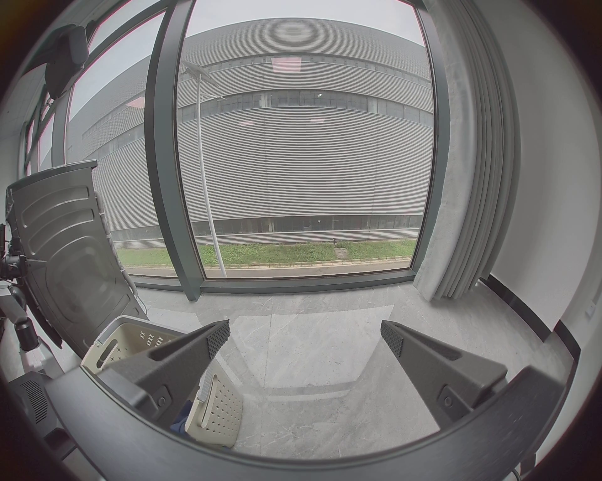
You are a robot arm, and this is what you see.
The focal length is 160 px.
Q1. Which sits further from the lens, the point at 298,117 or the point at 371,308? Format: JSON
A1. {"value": "point at 371,308"}

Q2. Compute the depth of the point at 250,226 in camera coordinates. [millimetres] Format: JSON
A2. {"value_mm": 852}

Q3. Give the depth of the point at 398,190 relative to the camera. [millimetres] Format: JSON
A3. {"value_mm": 824}

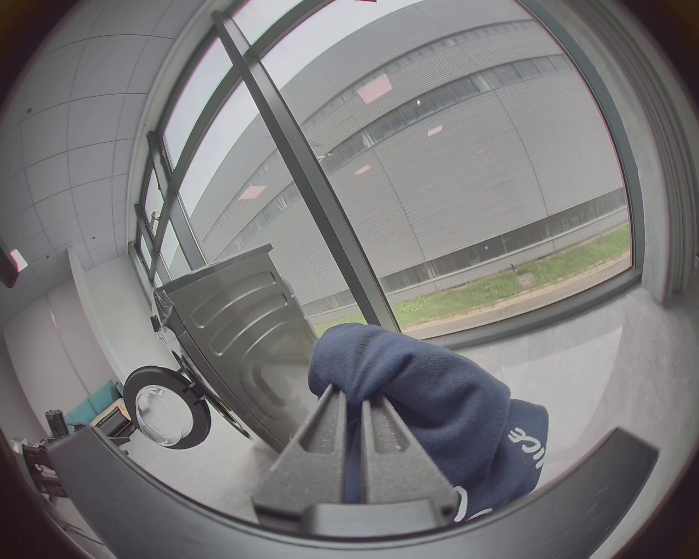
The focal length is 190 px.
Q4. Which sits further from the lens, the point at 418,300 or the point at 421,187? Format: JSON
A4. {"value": "point at 418,300"}

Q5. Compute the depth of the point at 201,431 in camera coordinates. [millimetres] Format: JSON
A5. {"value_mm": 594}

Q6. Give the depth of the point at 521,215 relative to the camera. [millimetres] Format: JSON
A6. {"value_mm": 605}

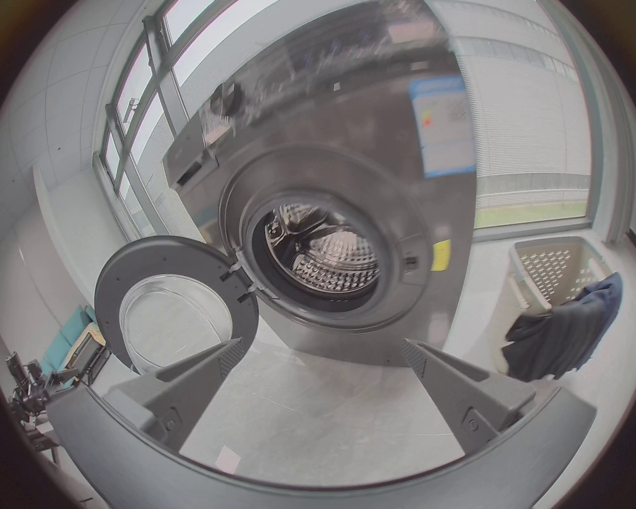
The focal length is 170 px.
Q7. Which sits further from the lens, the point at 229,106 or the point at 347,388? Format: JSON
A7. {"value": "point at 347,388"}

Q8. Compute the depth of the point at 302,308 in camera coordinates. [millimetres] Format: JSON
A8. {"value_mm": 451}

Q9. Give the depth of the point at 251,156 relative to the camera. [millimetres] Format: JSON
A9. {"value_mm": 233}

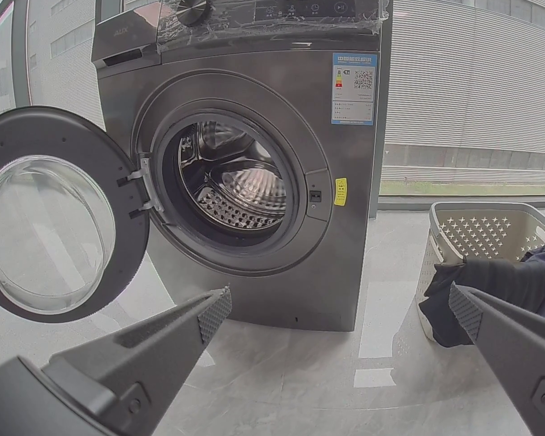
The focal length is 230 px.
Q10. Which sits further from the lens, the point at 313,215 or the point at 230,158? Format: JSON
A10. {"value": "point at 230,158"}

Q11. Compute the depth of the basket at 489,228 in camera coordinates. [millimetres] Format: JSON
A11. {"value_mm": 527}

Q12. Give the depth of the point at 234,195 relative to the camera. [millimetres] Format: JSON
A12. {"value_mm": 739}

